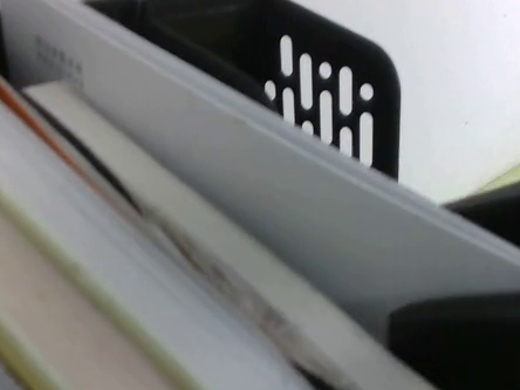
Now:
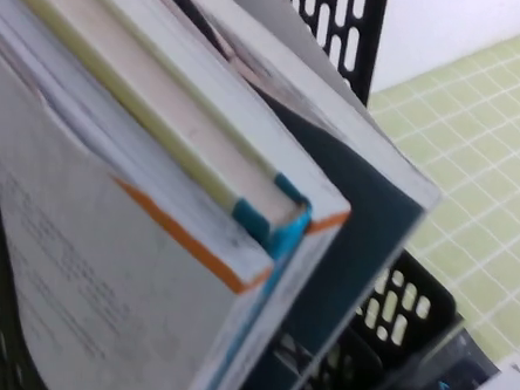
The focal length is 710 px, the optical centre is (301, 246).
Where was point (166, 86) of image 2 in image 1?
[90, 341]
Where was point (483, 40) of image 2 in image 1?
[498, 165]
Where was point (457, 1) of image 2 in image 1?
[465, 131]
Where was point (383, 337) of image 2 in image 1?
out of view
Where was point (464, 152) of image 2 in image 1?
hidden
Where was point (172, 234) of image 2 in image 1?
out of view
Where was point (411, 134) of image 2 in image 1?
hidden
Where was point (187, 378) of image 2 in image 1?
out of view
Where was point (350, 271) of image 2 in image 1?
out of view
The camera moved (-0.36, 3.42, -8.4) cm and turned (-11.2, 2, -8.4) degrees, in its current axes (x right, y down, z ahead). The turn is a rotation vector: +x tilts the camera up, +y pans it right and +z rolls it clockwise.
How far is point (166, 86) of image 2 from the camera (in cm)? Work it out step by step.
Match in image 1: (90, 341)
Lens distortion: small
With the camera's turn undone = (90, 341) rotated by (11.2, -2, 8.4) degrees = (62, 168)
Disparity in x = 62 - 166 = -104 px
Pixels from centre = 62 - 301 = -239 px
Depth = (focal length · move right - pixels from centre · move ahead) / disparity = (710 · (-0.36) - (-239) · (-8.4)) / (-104) = (-255.6 - 2007.6) / (-104) = -2263.2 / (-104) = 21.8 cm
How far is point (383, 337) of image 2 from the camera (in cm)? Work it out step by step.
Match in image 1: out of view, so can't triangulate
Depth ≈ 50.2 cm
